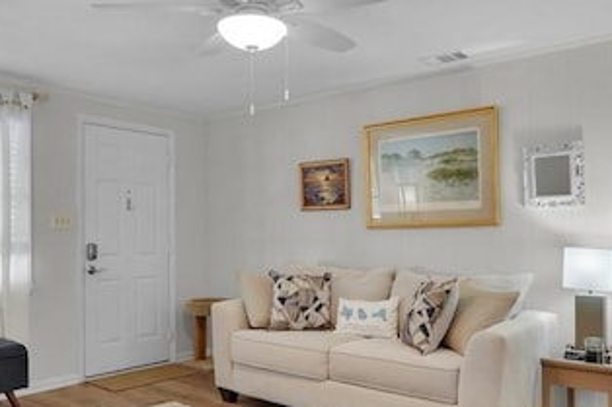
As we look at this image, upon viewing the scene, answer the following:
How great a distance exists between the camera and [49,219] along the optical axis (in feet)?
14.6

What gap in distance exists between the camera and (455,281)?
351 cm

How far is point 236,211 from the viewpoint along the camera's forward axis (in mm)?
5474

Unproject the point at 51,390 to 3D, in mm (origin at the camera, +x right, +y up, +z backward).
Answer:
(-1953, -1444, -4323)

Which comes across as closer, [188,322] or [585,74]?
[585,74]

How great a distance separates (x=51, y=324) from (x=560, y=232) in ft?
12.3

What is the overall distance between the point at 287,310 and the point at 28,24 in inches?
93.1

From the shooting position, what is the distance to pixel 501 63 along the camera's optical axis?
153 inches

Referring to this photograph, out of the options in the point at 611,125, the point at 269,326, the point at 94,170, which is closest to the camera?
the point at 611,125

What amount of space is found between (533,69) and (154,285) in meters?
3.59

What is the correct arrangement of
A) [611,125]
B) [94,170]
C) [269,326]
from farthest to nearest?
[94,170]
[269,326]
[611,125]

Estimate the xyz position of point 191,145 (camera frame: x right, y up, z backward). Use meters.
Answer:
(-1.10, 0.55, -5.63)

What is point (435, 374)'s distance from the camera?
9.81 feet

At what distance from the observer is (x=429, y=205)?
164 inches

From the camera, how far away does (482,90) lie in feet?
13.0

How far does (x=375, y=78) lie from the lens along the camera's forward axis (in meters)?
4.42

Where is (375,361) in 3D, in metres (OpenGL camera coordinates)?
(0.39, -0.91, -3.23)

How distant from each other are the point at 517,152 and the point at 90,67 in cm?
293

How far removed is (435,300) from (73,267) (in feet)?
9.57

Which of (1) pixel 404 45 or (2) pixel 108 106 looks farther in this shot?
(2) pixel 108 106

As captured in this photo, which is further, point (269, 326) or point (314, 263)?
point (314, 263)

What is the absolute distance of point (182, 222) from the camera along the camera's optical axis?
5496 mm

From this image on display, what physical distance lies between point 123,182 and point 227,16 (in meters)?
2.86
